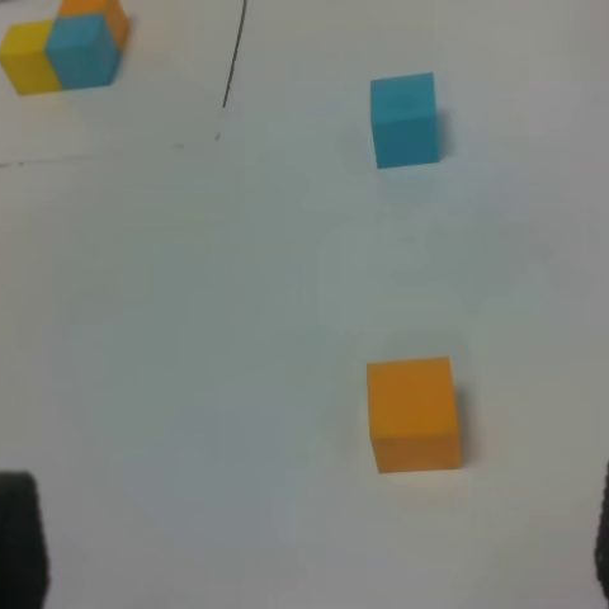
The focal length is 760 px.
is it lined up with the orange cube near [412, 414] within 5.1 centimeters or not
nope
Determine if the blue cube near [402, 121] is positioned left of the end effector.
nope
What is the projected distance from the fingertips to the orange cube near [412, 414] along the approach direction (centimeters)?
Approx. 21 centimeters.
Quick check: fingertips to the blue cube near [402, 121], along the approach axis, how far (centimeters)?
That'd be 38 centimeters.
